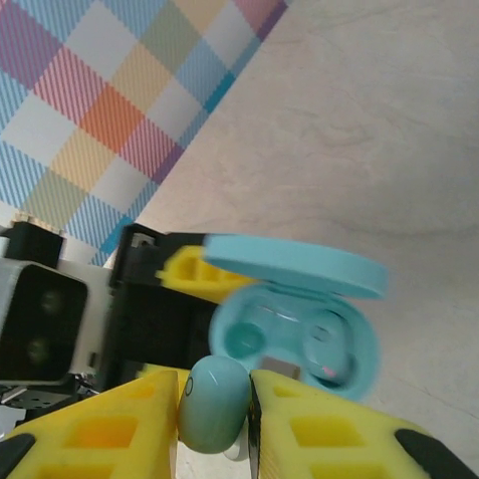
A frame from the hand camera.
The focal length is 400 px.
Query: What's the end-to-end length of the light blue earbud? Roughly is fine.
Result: About 0.02 metres.
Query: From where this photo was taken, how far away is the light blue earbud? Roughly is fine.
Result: The depth is 0.08 metres.
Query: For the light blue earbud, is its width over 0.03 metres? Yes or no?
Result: no
